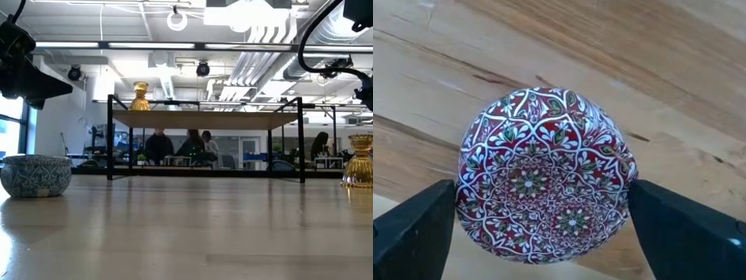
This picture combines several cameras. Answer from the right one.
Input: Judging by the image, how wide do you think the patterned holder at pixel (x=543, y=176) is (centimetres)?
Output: 5.5 centimetres
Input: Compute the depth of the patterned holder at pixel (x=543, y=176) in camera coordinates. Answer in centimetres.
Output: 10.4 centimetres
